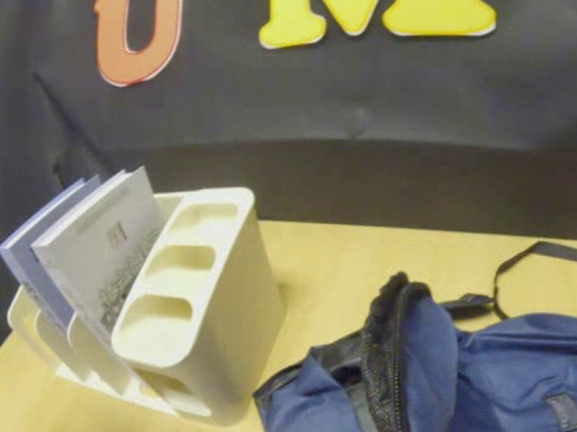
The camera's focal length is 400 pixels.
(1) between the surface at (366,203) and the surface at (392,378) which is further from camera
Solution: surface at (366,203)
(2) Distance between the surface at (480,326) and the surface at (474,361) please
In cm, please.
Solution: 10.7
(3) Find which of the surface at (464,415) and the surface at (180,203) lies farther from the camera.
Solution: surface at (180,203)
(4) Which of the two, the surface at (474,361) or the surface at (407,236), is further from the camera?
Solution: surface at (407,236)
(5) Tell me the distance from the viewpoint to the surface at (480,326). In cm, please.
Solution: 43.8
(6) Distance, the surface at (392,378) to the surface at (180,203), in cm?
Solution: 43.2
